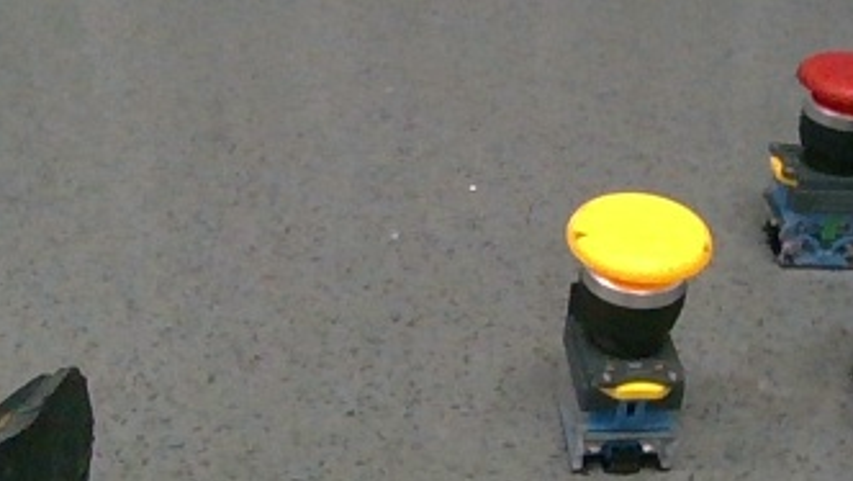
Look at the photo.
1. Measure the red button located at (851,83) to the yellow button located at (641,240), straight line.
5.2 inches
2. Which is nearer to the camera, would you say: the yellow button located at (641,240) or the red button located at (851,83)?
the yellow button
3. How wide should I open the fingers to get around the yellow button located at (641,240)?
1.5 inches
